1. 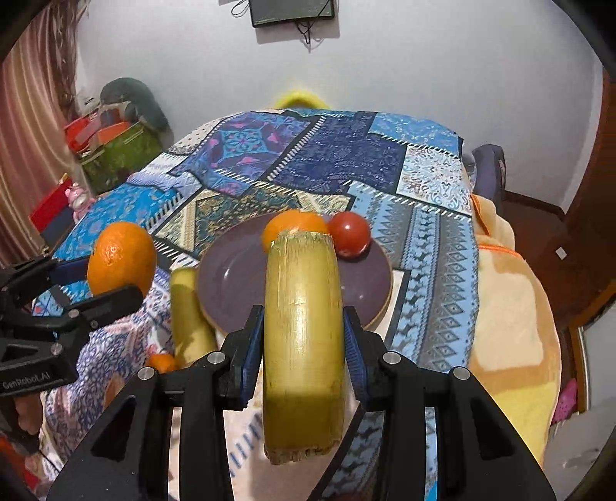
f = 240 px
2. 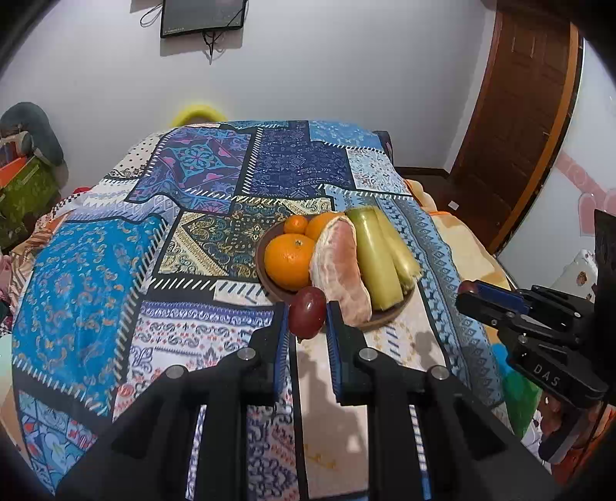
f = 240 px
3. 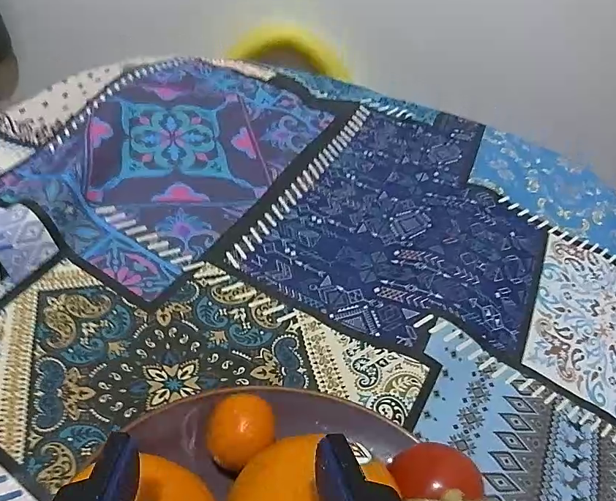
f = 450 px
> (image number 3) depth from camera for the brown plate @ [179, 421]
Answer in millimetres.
From the lens, the brown plate @ [179, 421] is about 185 millimetres away.
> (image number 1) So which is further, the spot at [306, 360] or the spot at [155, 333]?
Out of the spot at [306, 360] and the spot at [155, 333], the one further from the camera is the spot at [155, 333].
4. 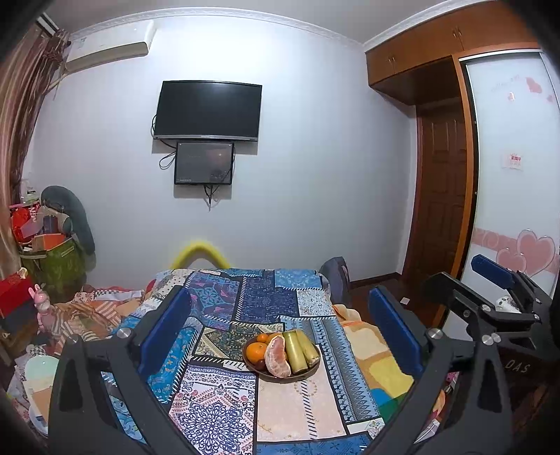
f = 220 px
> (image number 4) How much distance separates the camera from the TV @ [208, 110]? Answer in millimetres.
Measured from the camera, the TV @ [208, 110] is 1231 millimetres away.
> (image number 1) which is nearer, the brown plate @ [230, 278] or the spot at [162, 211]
Comparing the brown plate @ [230, 278] with the spot at [162, 211], the nearer to the camera is the brown plate @ [230, 278].
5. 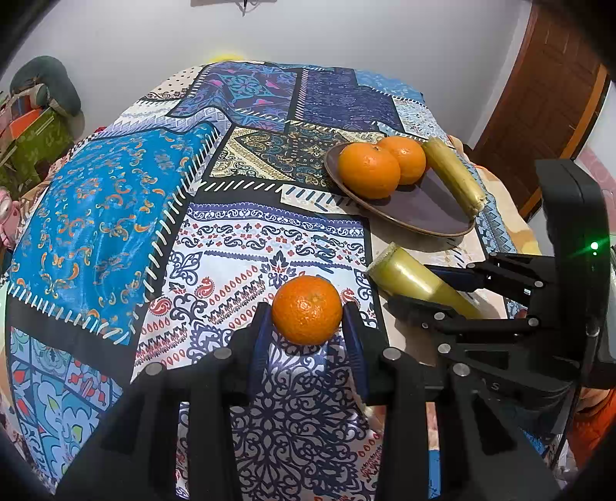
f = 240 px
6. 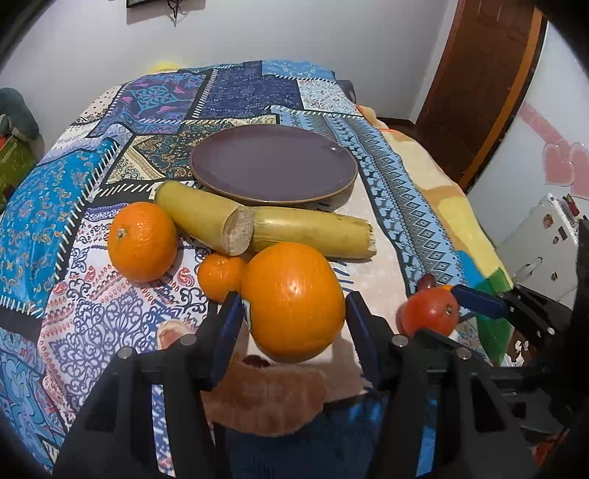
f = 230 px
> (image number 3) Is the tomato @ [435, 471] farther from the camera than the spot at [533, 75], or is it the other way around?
Of the tomato @ [435, 471] and the spot at [533, 75], the one farther from the camera is the spot at [533, 75].
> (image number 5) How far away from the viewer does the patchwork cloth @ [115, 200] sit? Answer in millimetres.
The z-distance from the camera to the patchwork cloth @ [115, 200] is 159 millimetres.
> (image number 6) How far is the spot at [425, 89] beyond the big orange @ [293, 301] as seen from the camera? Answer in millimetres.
How much farther the spot at [425, 89] is than the big orange @ [293, 301] from the camera: 1384 millimetres.
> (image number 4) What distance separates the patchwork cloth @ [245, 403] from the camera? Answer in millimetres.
The depth of the patchwork cloth @ [245, 403] is 312 millimetres.
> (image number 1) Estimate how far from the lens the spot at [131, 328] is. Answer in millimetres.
The z-distance from the camera to the spot at [131, 328] is 206 millimetres.
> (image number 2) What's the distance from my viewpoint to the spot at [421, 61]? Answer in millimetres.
The depth at the spot at [421, 61] is 1087 millimetres.
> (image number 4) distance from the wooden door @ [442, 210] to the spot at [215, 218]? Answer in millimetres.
The wooden door @ [442, 210] and the spot at [215, 218] sit about 2026 millimetres from each other.
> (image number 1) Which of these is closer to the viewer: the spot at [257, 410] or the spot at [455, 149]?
Looking at the spot at [257, 410] and the spot at [455, 149], the camera sits closer to the spot at [257, 410].
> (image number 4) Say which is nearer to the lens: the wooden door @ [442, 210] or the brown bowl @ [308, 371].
Between the wooden door @ [442, 210] and the brown bowl @ [308, 371], the one closer to the camera is the brown bowl.
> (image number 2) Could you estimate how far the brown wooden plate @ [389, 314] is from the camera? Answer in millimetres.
In camera coordinates, the brown wooden plate @ [389, 314] has a depth of 217 millimetres.
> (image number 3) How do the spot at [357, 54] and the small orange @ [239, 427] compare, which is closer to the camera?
Of the spot at [357, 54] and the small orange @ [239, 427], the shallower in depth is the small orange @ [239, 427].
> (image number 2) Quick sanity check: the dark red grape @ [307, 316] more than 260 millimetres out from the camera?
no
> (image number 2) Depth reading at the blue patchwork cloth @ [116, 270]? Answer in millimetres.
The blue patchwork cloth @ [116, 270] is at a depth of 213 millimetres.
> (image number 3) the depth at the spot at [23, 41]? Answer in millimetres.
Looking through the camera, the spot at [23, 41] is about 1123 millimetres away.
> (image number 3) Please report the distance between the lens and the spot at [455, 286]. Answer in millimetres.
From where the picture was taken, the spot at [455, 286] is about 293 millimetres away.
